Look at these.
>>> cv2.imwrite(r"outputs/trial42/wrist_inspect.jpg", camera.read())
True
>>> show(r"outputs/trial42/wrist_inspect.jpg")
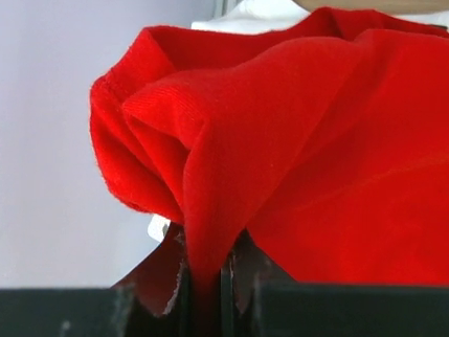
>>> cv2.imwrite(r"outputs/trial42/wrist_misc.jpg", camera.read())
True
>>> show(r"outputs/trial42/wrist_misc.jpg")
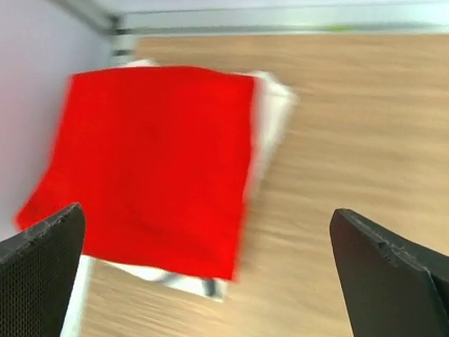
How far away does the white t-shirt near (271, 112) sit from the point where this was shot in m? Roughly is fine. 0.42m
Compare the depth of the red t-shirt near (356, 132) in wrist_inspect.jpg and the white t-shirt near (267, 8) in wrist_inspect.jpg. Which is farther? the white t-shirt
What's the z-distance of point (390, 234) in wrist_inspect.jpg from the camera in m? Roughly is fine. 0.25m
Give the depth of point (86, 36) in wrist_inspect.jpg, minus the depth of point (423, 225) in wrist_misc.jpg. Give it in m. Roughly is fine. -0.05m
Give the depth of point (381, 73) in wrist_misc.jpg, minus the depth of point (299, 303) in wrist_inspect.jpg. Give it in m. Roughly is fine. 0.36m
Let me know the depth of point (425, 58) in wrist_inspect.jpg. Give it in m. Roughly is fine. 0.19m
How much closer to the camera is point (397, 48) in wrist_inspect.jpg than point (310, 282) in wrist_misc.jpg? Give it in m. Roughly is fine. 0.21m
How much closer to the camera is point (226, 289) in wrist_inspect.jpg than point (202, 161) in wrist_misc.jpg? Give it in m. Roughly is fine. 0.33m
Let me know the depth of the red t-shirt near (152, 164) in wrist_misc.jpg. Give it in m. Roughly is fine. 0.42m
